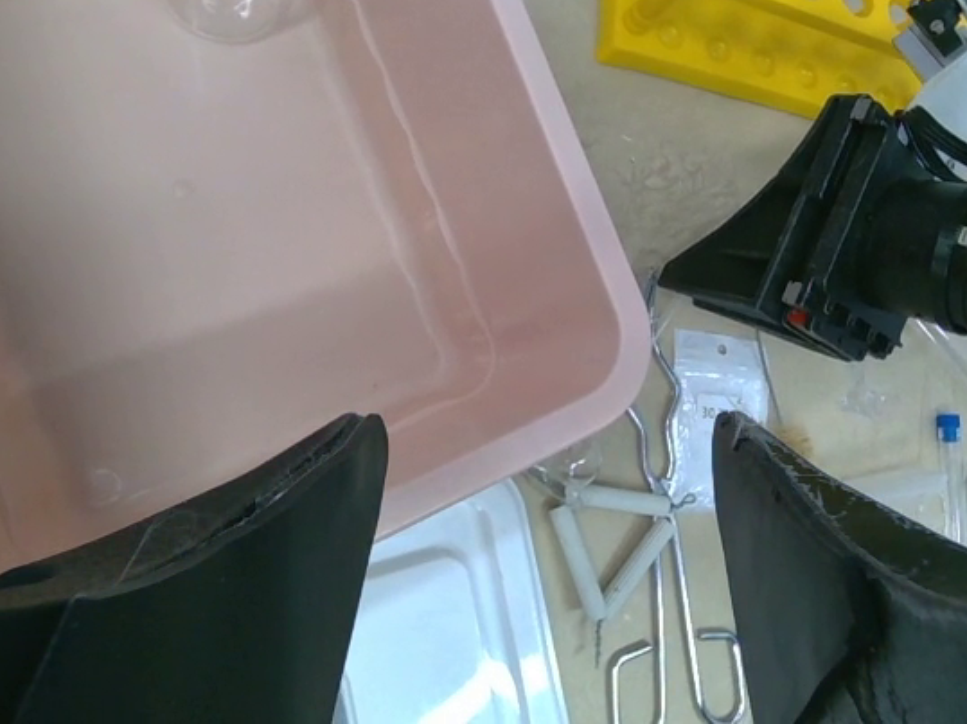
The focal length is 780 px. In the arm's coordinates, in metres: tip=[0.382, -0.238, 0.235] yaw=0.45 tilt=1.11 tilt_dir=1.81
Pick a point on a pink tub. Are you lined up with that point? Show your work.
Pink tub: pixel (180, 243)
Going straight down, the gripper lands at: (449, 446)
Offset right in the image ~ -0.085 m
Offset up in the image ~ 0.087 m
Image right, in the arm's axes = (cos(yaw), sin(yaw)) = (cos(0.45), sin(0.45)) = (0.900, 0.435)
Image up, in the arm's axes = (-sin(yaw), cos(yaw)) = (-0.435, 0.900)
Move = offset right * image right + offset up * image up = -0.085 * (0.900, 0.435) + 0.087 * (-0.435, 0.900) = (-0.114, 0.041) m
Target = tip + move = (0.382, -0.238) + (-0.114, 0.041) = (0.268, -0.197) m
Distance to move = sqrt((-0.114)**2 + 0.041**2) = 0.121 m
Lined up (within 0.02 m)? 0.121 >= 0.02, so no
